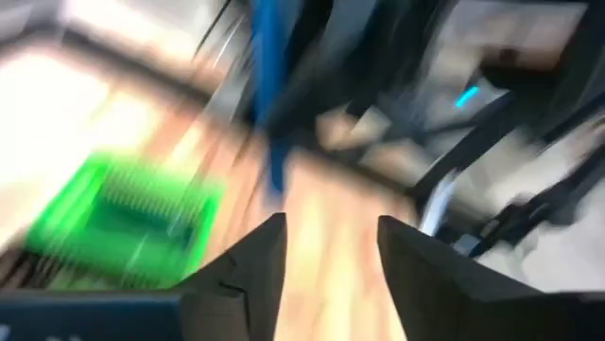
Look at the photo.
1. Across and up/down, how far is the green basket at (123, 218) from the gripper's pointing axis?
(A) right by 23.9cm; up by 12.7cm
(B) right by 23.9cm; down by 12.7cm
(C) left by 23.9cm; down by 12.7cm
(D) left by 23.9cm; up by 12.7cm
(C)
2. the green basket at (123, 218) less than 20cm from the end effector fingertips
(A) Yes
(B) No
(B)
